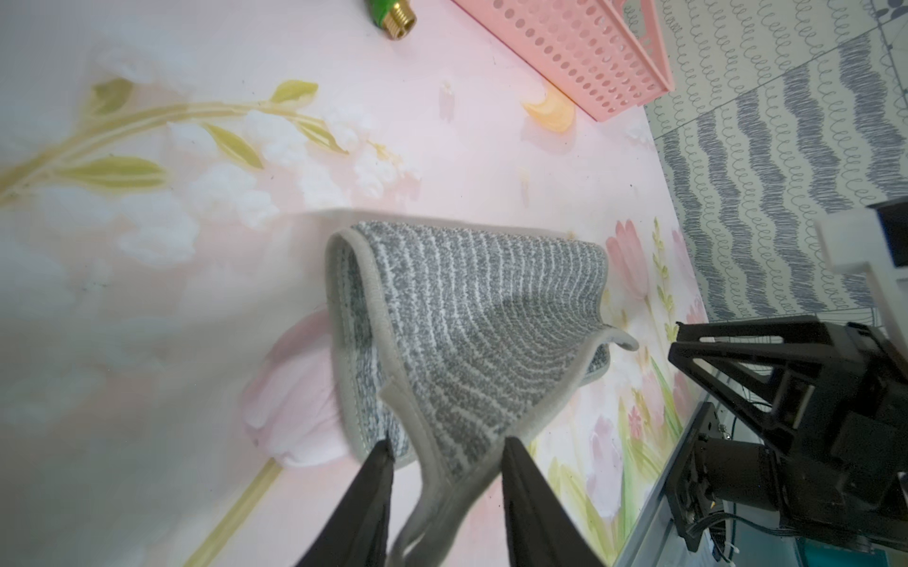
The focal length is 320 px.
To aim at the pink basket located at (572, 38), where should the TCP go, across and up or down (metres)? Answer in a sentence.
The in-plane displacement between the gripper axis and the pink basket located at (572, 38) amounts to 0.12 metres right and 0.14 metres up.
Does the TCP fall short of the pink basket located at (572, 38) after 0.7 metres along its heading? Write 1 for yes and 0 for no.
0
